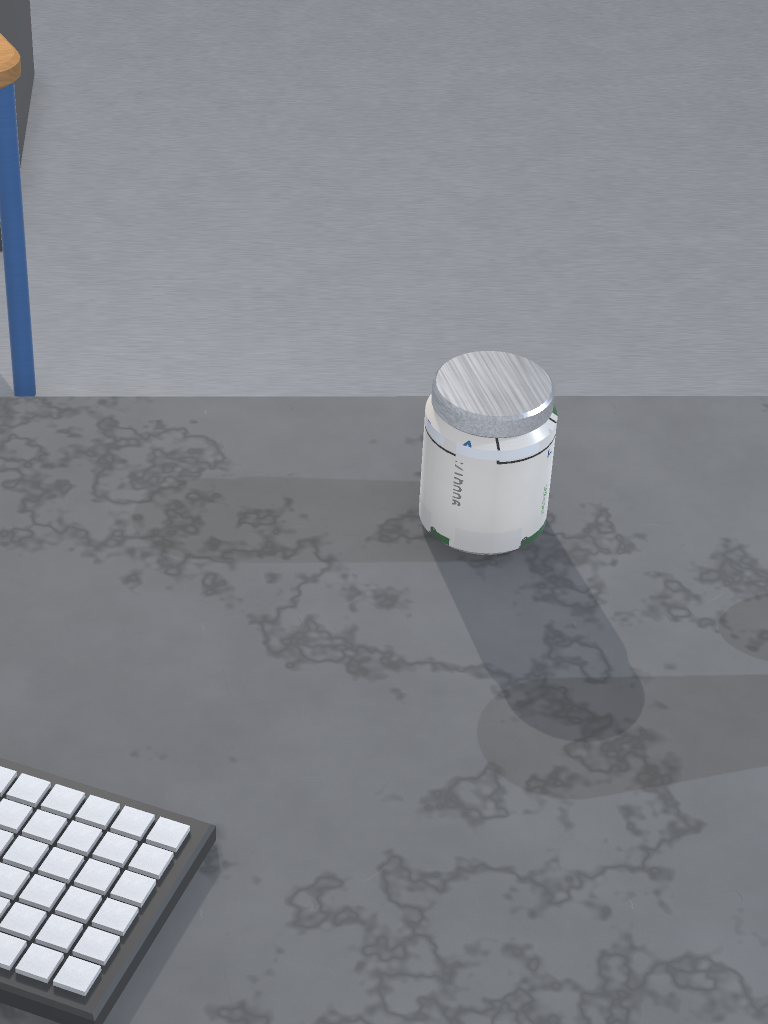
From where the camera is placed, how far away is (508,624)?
1191 mm

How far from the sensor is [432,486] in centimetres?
122.3

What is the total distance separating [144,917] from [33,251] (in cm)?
209.1

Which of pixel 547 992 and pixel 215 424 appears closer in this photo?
pixel 547 992

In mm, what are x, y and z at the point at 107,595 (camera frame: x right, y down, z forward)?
(-156, 47, 1197)

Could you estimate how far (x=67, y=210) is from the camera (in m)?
3.067

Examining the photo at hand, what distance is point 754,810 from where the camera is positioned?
1083 mm

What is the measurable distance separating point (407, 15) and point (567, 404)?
2.403m

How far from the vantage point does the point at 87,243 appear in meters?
2.996

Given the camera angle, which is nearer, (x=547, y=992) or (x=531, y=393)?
(x=547, y=992)

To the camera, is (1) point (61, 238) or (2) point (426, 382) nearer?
(2) point (426, 382)

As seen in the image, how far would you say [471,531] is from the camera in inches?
48.12

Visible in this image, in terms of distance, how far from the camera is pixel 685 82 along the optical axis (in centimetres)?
347.7

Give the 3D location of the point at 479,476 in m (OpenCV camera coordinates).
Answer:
(0.054, -0.020, 1.198)

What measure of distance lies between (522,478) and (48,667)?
28.5 centimetres

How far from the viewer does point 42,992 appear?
0.955 metres

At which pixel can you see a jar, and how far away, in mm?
(487, 452), 1187 mm

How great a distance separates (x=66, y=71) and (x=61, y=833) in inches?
100.82
